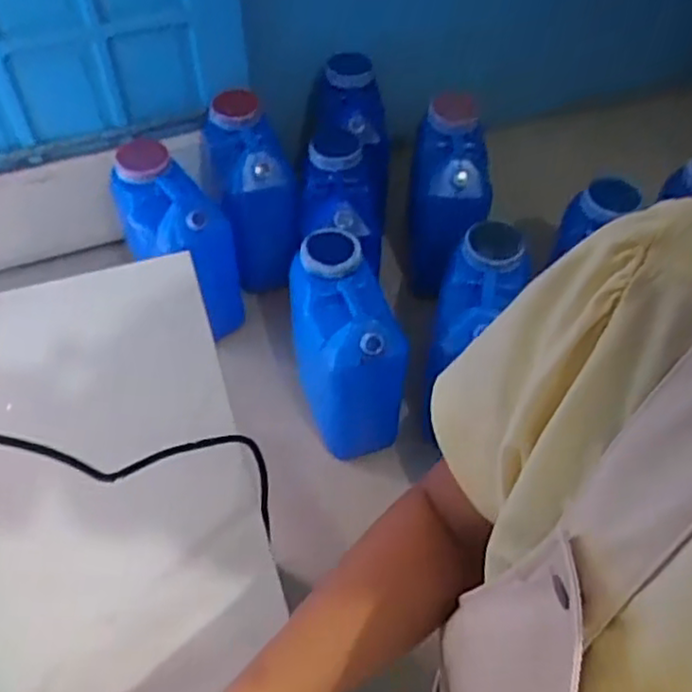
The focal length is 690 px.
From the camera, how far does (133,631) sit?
49.3 centimetres

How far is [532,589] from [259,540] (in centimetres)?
29.5

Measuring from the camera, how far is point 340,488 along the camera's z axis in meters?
1.544

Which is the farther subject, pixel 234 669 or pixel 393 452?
pixel 393 452

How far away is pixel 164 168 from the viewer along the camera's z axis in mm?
1551

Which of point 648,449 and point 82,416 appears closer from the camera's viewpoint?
point 648,449

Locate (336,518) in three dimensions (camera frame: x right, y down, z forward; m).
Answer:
(-0.022, 0.380, 1.523)

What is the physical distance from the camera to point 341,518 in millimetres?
1527

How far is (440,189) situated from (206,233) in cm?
63.1

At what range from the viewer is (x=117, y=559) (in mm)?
515

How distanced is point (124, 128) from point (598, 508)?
174.7 cm

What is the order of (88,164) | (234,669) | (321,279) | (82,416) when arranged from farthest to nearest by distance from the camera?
(88,164)
(321,279)
(82,416)
(234,669)

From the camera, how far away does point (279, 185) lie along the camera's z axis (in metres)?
1.690

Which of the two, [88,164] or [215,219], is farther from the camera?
[88,164]

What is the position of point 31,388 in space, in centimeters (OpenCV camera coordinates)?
(-27.7, 3.7, 61.1)

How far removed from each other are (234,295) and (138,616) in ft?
4.288

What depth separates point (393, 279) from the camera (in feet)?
6.328

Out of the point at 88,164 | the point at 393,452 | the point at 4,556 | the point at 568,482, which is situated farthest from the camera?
the point at 88,164

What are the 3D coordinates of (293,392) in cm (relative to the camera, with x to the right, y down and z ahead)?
(-11.6, 10.3, 152.8)

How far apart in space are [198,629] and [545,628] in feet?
0.989

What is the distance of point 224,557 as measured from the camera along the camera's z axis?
532 millimetres

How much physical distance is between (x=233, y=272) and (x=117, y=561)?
49.01 inches

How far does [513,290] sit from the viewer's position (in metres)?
1.503
